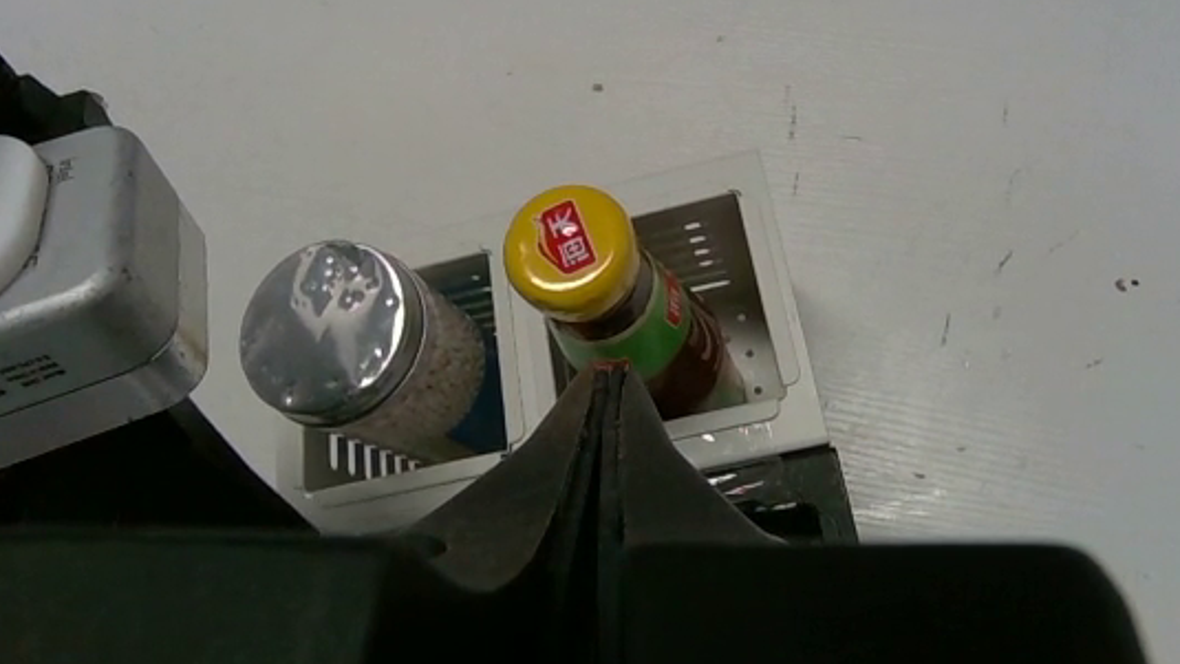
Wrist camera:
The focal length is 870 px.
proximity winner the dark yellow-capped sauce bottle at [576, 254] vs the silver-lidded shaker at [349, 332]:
dark yellow-capped sauce bottle
